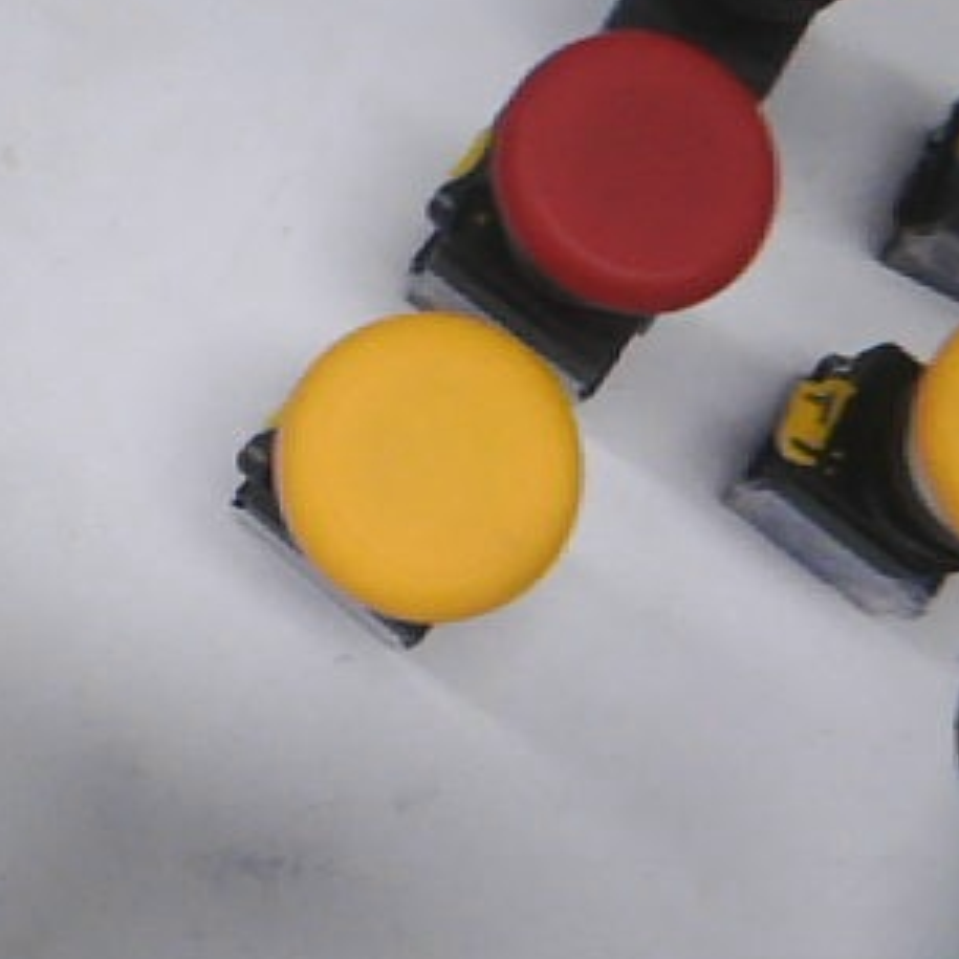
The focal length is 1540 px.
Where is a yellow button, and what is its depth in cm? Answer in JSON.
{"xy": [429, 441], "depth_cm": 18.8}
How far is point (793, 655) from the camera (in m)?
0.267
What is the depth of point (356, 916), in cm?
24.8
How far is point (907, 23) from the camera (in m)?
0.294
